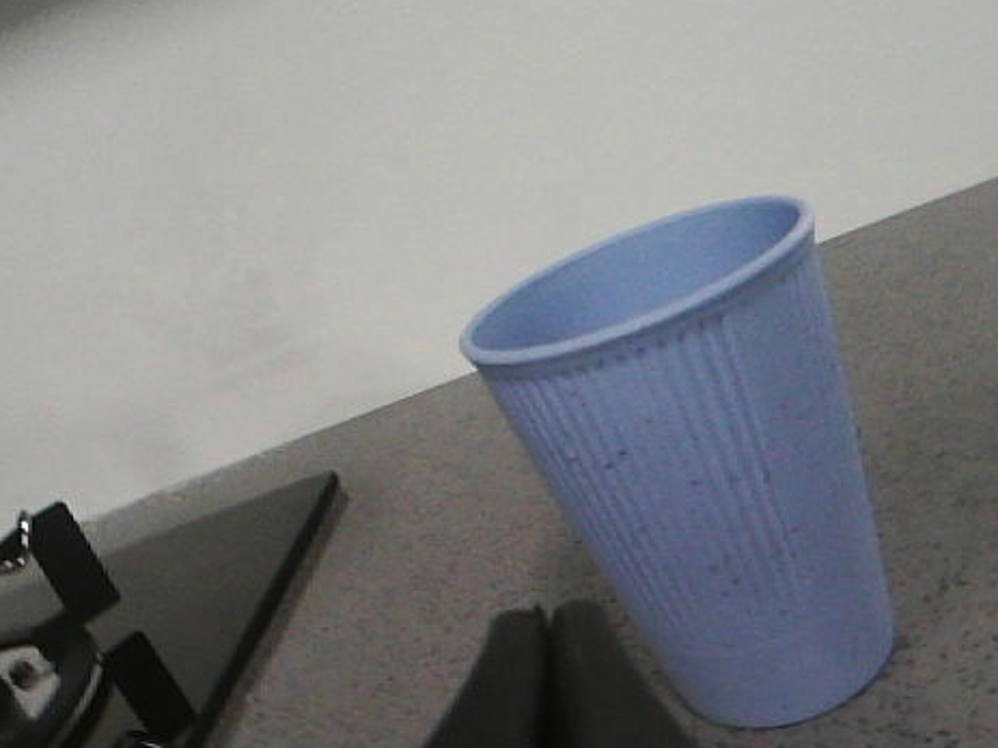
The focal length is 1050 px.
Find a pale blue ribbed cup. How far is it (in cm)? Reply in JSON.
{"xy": [688, 464], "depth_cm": 20.5}
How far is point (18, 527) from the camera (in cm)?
41.2
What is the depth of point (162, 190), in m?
0.57
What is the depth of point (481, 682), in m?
0.09
